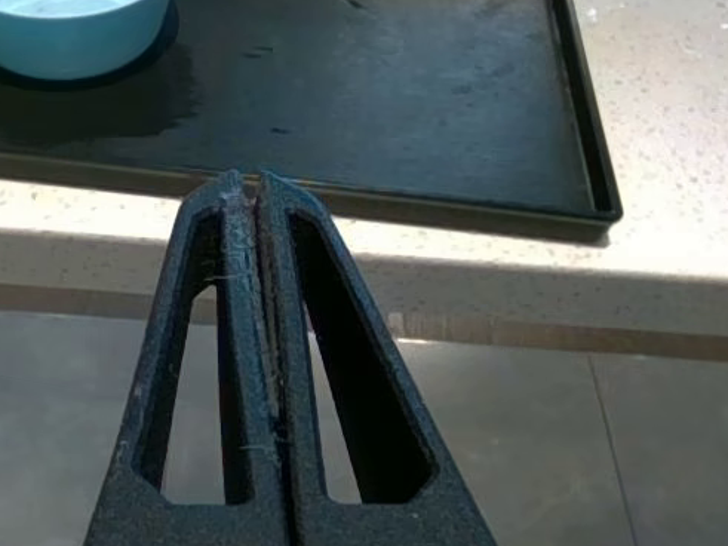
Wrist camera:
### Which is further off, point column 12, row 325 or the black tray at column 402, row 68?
Point column 12, row 325

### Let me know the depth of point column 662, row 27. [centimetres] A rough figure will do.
Approx. 58 cm

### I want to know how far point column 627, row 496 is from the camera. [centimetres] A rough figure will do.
Approx. 134 cm

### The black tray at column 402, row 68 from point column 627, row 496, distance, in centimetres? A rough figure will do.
Approx. 98 cm

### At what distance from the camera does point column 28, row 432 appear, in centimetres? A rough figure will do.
Approx. 124 cm

